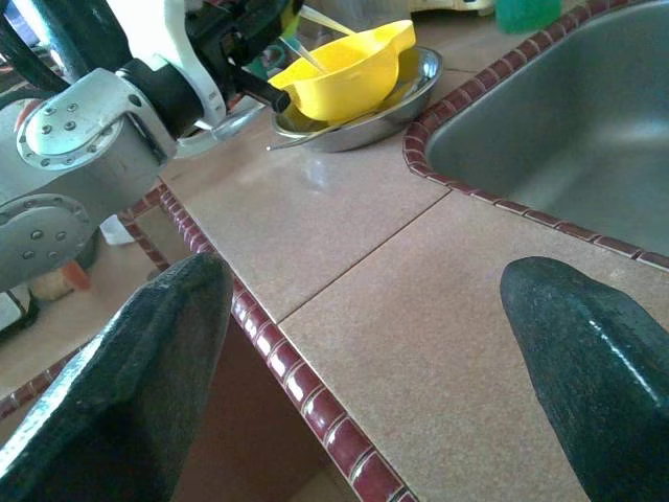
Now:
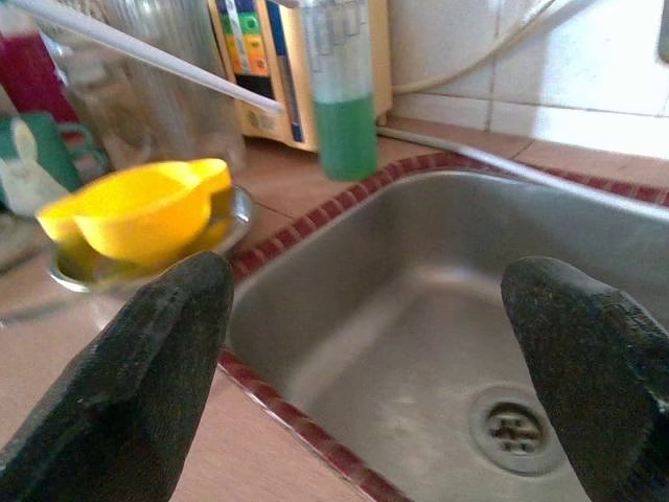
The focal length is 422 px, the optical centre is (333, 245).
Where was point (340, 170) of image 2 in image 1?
[520, 20]
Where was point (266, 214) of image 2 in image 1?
[446, 73]
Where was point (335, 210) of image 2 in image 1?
[517, 59]
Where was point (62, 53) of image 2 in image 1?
out of view
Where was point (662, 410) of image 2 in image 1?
on the gripper
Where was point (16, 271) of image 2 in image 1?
[241, 147]
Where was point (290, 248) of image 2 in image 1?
[476, 98]
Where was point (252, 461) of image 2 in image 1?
[488, 235]
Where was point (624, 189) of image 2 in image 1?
out of view
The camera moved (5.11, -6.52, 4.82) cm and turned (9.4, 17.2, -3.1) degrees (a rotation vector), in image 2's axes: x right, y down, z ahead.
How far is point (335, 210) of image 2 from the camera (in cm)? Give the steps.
Match in image 1: (517, 59)
Lens distortion: small
Corrected for the turn = (517, 59) rotated by (-9.4, -17.2, 3.1) degrees = (381, 154)
Shift in y = 154 − 210 = -56 px
Pixels from centre = 154 − 245 = -91 px
Depth = (focal length × move down − pixels from centre × move ahead) ÷ shift = (422 × (-6.52) − (-91) × 4.82) ÷ (-56) = (-2751.44 − (-438.62)) ÷ (-56) = -2312.82 ÷ (-56) = 41.3 cm
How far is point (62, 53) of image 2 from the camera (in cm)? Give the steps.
Match in image 1: out of view, so can't triangulate
Depth ≈ 43.3 cm
